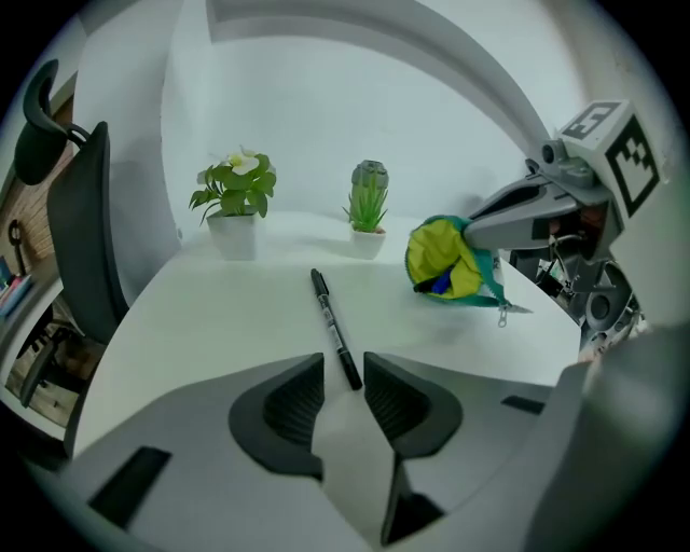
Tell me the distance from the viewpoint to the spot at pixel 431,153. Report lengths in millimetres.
Estimated at 506 millimetres.
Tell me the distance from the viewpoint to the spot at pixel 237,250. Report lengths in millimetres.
Estimated at 203 millimetres.
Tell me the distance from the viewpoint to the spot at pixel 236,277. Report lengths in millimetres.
Estimated at 183 millimetres.
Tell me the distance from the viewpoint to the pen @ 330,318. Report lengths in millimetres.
Estimated at 142 millimetres.
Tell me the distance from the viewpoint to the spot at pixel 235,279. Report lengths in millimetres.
Estimated at 180 millimetres.
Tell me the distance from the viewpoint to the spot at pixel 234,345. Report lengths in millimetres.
Estimated at 115 millimetres.
